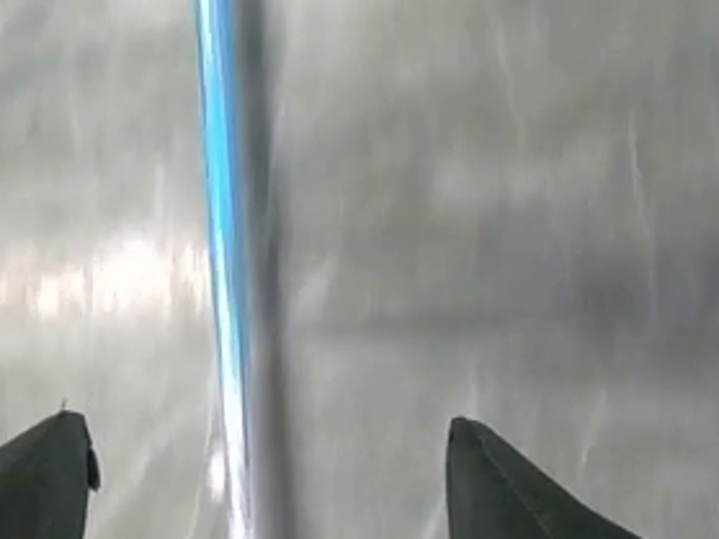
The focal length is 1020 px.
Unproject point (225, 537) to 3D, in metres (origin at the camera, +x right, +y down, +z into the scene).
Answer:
(-0.030, 0.061, 0.225)

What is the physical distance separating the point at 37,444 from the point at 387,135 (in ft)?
0.315

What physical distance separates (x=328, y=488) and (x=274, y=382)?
0.027 metres

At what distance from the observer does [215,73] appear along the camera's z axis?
0.191 m

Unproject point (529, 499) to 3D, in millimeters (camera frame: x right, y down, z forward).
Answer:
(18, 25, 109)

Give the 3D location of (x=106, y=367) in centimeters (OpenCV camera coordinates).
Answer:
(-5.5, 2.1, 21.7)

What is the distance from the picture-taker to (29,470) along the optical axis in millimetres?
117

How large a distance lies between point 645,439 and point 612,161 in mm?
57

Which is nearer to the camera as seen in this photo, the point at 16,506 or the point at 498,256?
the point at 16,506

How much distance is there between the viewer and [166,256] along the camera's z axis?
0.208 meters

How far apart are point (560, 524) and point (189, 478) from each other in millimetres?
135

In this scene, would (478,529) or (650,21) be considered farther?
(650,21)

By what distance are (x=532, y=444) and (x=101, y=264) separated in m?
0.097

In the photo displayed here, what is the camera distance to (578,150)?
192 mm

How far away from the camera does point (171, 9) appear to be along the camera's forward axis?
0.194 m

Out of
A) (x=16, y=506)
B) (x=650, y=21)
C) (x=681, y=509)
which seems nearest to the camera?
(x=16, y=506)

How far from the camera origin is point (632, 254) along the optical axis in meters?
0.196

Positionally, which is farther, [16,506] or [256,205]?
[256,205]

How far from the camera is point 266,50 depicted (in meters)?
0.194

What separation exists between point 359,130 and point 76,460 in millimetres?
87

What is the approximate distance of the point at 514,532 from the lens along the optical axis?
10.0 centimetres

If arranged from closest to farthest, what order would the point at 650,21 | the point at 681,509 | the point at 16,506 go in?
1. the point at 16,506
2. the point at 650,21
3. the point at 681,509

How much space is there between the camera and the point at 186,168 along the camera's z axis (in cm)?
20.2
